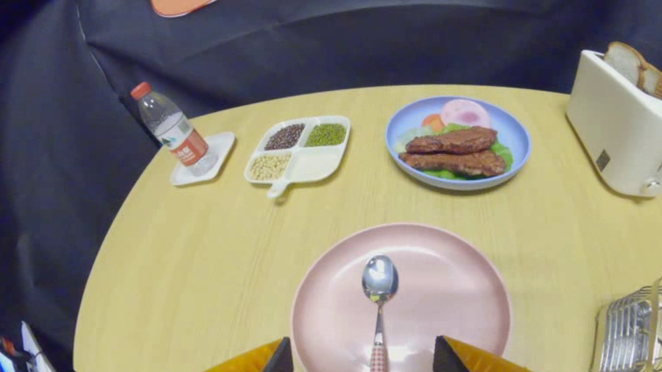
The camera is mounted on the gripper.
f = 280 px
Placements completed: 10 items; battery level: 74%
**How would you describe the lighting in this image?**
Bright and fairly even

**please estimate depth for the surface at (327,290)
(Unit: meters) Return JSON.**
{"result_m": 0.260}

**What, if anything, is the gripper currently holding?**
Nothing visible

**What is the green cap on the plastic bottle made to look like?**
The cap on the plastic bottle is red or orange, not green.

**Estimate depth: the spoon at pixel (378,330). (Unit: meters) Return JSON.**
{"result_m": 0.219}

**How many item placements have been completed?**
A total of 10 item placements have been completed.

